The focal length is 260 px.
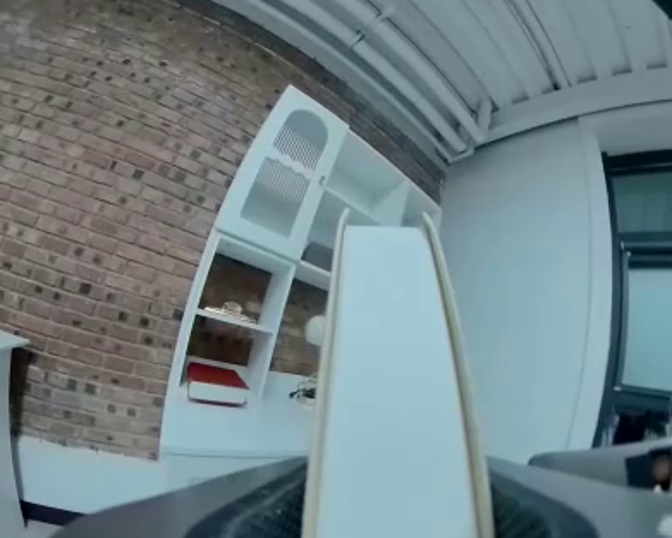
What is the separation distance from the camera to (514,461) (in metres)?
0.769

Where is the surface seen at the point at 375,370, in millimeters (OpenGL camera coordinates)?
(14, -38, -90)

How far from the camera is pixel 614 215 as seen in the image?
93.3 centimetres

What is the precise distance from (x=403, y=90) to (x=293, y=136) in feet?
2.927

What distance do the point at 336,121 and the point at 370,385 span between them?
1.203 metres

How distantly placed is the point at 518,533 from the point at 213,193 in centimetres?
128.9

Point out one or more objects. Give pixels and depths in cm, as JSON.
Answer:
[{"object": "book", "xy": [396, 406], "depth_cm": 7.9}]

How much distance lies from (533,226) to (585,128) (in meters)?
0.799

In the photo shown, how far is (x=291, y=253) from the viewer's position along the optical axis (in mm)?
921

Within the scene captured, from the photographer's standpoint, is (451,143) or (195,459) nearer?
(195,459)

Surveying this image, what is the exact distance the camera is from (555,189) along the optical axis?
118.9cm

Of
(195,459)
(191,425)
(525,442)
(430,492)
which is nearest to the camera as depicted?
(430,492)

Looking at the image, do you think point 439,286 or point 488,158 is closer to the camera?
point 439,286

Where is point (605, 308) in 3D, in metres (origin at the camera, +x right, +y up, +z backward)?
(1.149, -0.108, -0.751)

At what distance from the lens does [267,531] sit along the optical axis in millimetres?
54

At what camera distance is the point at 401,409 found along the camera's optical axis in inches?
3.06

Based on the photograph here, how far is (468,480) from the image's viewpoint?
55 mm

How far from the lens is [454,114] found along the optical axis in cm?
144.7
